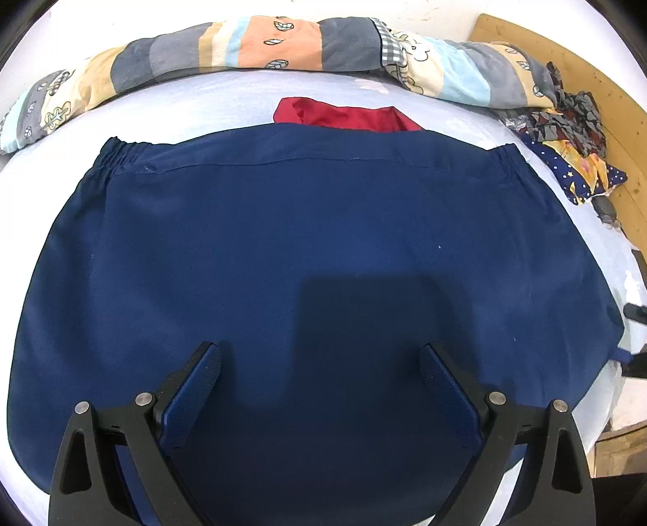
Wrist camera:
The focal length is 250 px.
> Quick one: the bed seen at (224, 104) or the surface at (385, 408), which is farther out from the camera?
the bed seen at (224, 104)
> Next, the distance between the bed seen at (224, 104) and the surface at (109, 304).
~31.4 centimetres
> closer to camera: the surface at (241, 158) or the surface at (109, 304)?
the surface at (109, 304)
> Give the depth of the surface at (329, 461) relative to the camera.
~8.3 centimetres
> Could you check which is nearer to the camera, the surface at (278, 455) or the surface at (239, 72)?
the surface at (278, 455)
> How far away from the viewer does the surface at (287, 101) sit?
~22.5 centimetres
